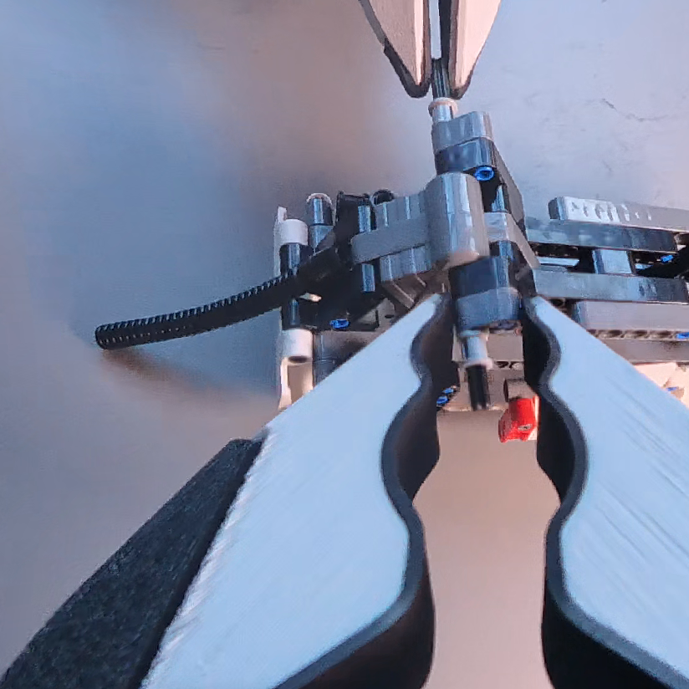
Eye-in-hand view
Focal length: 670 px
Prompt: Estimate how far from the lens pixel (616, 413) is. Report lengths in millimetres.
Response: 93 millimetres from the camera.

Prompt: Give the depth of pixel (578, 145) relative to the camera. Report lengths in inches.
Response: Roughly 11.2 inches.

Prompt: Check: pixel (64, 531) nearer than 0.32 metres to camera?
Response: Yes

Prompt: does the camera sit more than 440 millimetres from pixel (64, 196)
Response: No

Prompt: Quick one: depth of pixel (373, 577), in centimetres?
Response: Roughly 7.5 centimetres.

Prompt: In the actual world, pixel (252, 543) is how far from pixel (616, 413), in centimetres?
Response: Roughly 5.3 centimetres.

